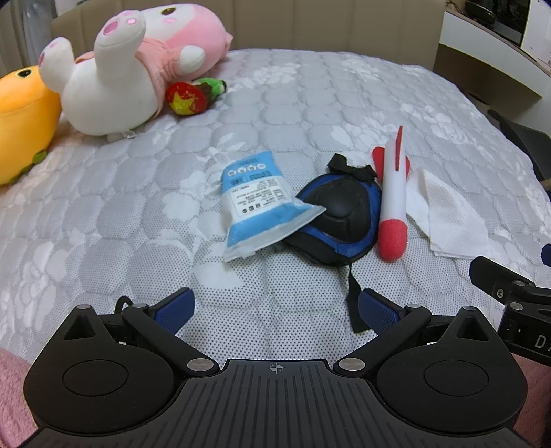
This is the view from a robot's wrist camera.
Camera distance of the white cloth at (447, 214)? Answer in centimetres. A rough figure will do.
26
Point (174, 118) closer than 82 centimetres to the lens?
yep
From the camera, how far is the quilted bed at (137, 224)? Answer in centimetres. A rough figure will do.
27
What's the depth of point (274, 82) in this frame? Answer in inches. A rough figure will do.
19
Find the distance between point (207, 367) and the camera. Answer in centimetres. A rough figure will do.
6
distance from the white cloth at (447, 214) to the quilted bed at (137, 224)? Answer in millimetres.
364
